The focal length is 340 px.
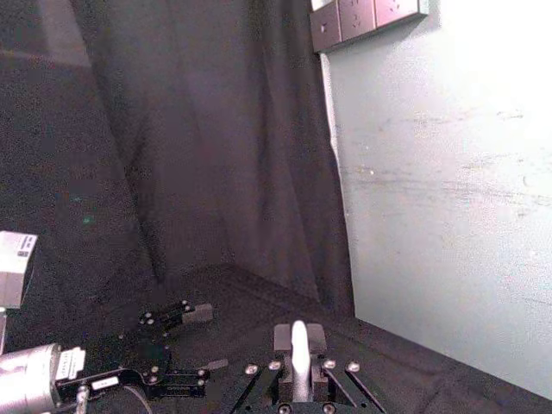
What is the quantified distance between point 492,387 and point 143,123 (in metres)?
0.74

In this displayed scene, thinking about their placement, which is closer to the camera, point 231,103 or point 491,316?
point 491,316

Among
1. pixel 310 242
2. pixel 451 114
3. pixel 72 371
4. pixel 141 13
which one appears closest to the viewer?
pixel 72 371

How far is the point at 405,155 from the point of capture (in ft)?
2.41

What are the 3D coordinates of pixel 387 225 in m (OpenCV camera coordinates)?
(0.269, 0.044, 0.816)

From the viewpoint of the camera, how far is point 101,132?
2.243 ft

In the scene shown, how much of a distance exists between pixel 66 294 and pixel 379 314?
0.75 m

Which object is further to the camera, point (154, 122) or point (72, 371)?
point (154, 122)

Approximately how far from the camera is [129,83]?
0.70 meters

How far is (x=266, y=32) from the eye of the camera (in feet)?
2.59

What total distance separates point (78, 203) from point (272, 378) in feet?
2.26

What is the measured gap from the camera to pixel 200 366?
491mm

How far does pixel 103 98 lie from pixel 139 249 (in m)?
0.33

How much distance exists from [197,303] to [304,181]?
1.311 ft

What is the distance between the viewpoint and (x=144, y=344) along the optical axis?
0.34 meters

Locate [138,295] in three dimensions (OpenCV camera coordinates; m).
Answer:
(-0.306, 0.197, 0.755)

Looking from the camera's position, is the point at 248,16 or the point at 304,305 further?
the point at 248,16

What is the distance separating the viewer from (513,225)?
0.61 m

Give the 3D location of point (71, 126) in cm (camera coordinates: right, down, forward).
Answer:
(-39.6, -15.7, 65.3)

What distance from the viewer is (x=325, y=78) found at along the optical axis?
83.6 cm

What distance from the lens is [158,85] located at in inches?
28.73

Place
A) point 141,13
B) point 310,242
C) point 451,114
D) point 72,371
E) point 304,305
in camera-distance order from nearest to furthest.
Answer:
1. point 72,371
2. point 304,305
3. point 451,114
4. point 141,13
5. point 310,242

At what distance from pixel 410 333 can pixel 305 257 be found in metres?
0.32
